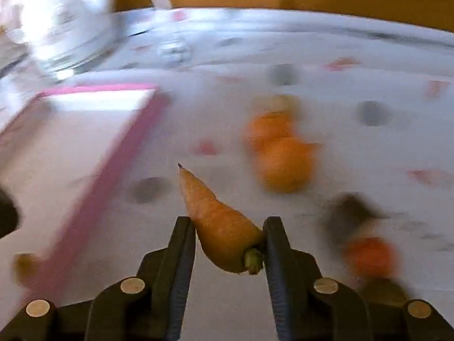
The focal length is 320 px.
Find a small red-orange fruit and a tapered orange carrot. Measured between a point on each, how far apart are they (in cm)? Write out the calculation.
Small red-orange fruit: at (371, 254), depth ≈ 16.1 cm
Tapered orange carrot: at (216, 225), depth ≈ 11.2 cm
Gap across the image ≈ 9.4 cm
Depth gap = 16.1 - 11.2 = 4.9 cm
Distance = sqrt(gap across the image^2 + depth gap^2) = sqrt(9.4^2 + 4.9^2) = 10.6 cm
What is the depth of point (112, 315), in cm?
6.3
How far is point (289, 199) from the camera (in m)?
0.225
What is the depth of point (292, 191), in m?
0.222
